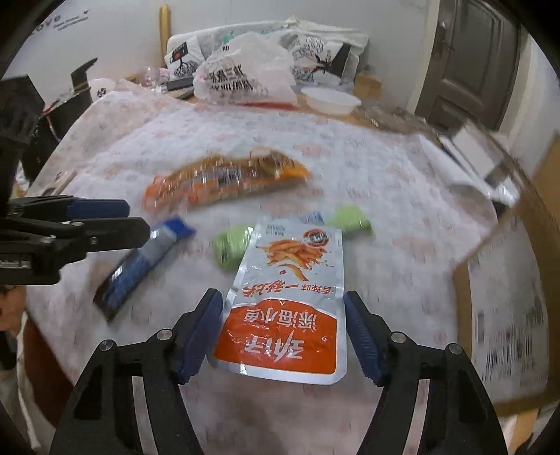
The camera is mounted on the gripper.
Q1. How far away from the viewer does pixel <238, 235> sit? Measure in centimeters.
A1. The camera sees pixel <238, 235> at a depth of 16.7 centimeters.

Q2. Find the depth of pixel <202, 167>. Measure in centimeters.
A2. In camera coordinates, pixel <202, 167> has a depth of 21.2 centimeters.

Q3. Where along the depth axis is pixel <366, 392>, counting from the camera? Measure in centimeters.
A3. Pixel <366, 392> appears at a camera distance of 10.6 centimeters.

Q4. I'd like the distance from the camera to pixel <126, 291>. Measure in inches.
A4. The z-distance from the camera to pixel <126, 291> is 5.2 inches.

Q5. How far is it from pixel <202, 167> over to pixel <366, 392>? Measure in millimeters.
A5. A string stretched from pixel <202, 167> to pixel <366, 392> would measure 250 millimeters.

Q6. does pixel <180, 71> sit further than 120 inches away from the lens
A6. No.

